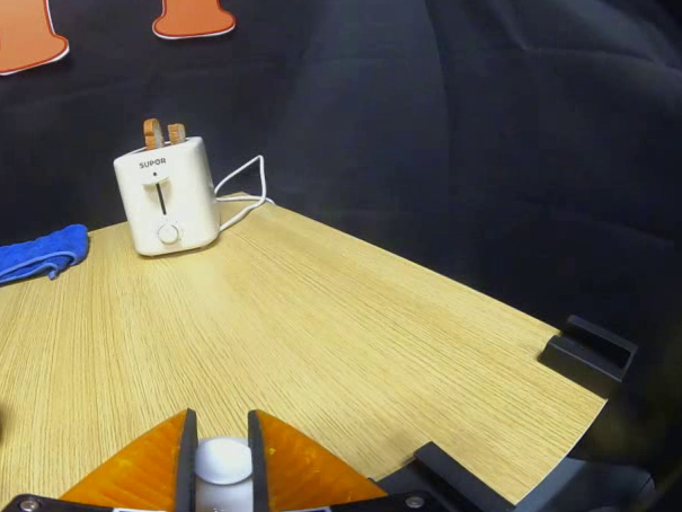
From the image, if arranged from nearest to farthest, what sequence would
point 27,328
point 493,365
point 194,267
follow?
1. point 493,365
2. point 27,328
3. point 194,267

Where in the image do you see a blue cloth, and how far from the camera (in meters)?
(1, 263), 0.414 meters

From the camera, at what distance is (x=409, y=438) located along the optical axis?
0.181 meters

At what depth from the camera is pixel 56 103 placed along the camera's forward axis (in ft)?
1.593

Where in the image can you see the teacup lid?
[222,464]

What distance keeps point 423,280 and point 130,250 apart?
0.465 m

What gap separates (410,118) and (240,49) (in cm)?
42.2

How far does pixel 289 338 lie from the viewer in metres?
0.284

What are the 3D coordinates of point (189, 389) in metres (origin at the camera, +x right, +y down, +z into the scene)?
(-0.099, 0.108, 0.220)

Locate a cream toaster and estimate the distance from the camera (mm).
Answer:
(167, 194), 467 mm

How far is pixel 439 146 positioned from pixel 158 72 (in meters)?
0.626

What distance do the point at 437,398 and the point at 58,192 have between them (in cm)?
77.1

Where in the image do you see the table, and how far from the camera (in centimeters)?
(282, 316), 32.0 centimeters

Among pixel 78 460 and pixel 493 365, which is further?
pixel 493 365

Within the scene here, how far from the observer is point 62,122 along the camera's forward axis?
51.1 cm

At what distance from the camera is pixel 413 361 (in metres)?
0.250

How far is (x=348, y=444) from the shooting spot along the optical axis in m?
0.178

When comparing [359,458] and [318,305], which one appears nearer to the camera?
[359,458]

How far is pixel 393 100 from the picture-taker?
0.747 meters

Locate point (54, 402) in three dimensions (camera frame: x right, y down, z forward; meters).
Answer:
(-0.203, 0.131, 0.186)

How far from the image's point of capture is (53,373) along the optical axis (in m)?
0.218
